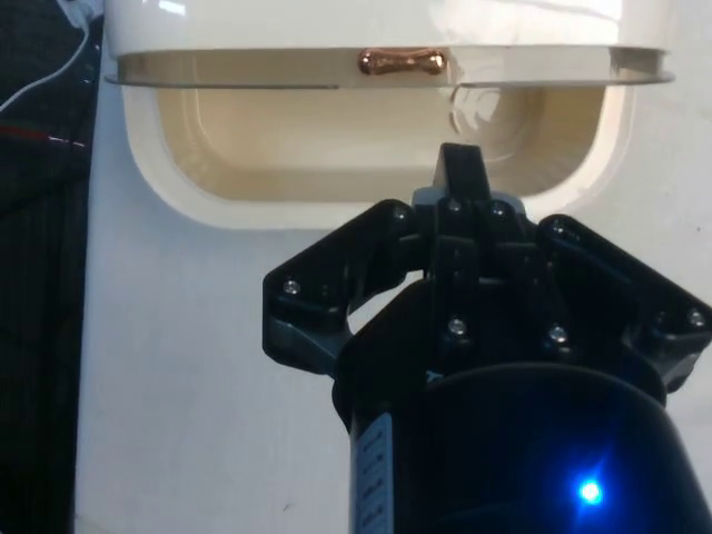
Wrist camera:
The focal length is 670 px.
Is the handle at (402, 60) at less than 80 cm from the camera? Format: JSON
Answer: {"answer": true}
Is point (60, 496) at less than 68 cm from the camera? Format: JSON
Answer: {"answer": false}
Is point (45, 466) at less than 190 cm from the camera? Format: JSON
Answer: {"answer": true}
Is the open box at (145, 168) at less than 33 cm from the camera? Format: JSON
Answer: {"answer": false}
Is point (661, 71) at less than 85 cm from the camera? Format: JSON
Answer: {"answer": true}
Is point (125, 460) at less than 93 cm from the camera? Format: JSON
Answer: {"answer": true}
